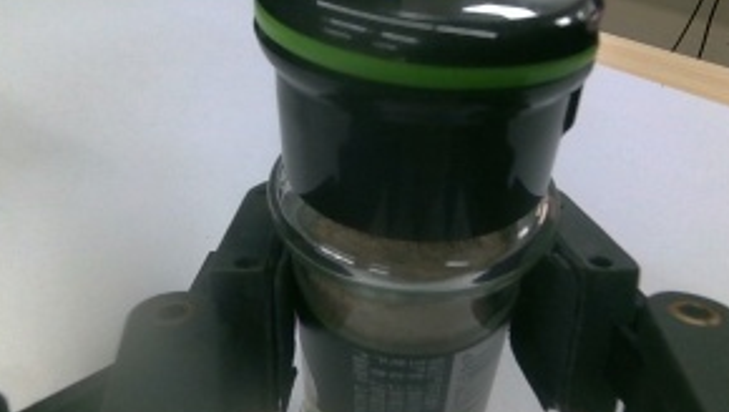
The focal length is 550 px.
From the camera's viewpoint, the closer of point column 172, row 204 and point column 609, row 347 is point column 609, row 347.
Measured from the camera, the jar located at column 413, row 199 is 56 millimetres away.
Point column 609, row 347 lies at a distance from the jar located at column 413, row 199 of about 37 millimetres.
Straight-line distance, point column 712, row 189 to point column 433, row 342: 190 millimetres.
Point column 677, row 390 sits 57 millimetres from the camera.
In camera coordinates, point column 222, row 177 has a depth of 210 millimetres.
